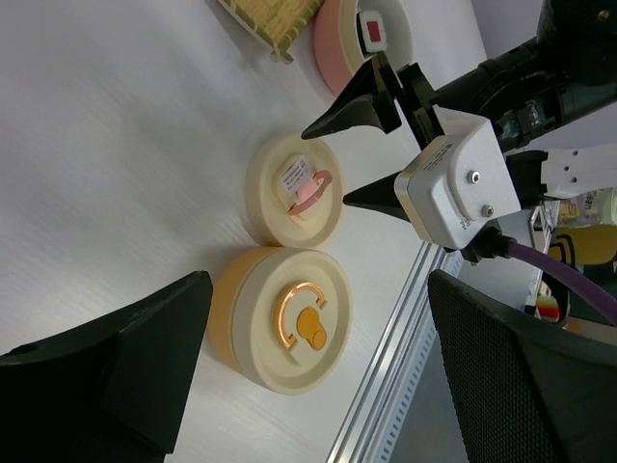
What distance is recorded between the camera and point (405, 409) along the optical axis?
54.1 cm

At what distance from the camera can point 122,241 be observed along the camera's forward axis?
25.9 cm

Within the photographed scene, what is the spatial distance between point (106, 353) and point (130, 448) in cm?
2.8

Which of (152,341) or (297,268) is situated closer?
(152,341)

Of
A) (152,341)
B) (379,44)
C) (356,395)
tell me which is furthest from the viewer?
(356,395)

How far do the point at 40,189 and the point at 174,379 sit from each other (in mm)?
179

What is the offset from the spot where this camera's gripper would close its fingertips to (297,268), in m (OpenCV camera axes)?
(-0.014, 0.010, 0.149)

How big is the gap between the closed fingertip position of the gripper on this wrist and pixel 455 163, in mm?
78

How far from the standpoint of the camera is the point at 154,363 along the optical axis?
100mm

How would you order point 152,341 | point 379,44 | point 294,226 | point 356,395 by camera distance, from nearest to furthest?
1. point 152,341
2. point 294,226
3. point 379,44
4. point 356,395

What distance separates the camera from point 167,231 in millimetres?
281

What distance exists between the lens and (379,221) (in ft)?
1.586

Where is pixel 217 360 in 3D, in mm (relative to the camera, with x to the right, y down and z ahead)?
(-81, 108, 316)

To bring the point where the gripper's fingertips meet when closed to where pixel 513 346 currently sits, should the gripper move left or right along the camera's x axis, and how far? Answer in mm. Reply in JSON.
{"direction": "right", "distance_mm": 43}

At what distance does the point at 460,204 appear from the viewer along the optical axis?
0.543 ft

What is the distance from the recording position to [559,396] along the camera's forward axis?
0.218 ft

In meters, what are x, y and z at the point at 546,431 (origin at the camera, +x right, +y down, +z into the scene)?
(0.044, 0.038, 0.071)

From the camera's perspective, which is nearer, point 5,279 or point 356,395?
point 5,279

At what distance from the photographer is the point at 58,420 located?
0.065 meters

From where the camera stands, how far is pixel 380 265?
0.489 meters

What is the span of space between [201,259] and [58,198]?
10.9 centimetres

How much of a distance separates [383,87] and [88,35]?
191 millimetres

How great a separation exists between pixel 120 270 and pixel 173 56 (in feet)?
0.531

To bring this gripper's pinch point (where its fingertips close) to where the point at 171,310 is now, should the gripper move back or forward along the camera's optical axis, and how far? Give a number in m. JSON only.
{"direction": "back", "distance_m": 0.038}

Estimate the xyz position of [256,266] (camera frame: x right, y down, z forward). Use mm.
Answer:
(-43, 26, 287)

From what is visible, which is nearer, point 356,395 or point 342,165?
point 342,165

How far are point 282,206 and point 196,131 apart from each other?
98mm
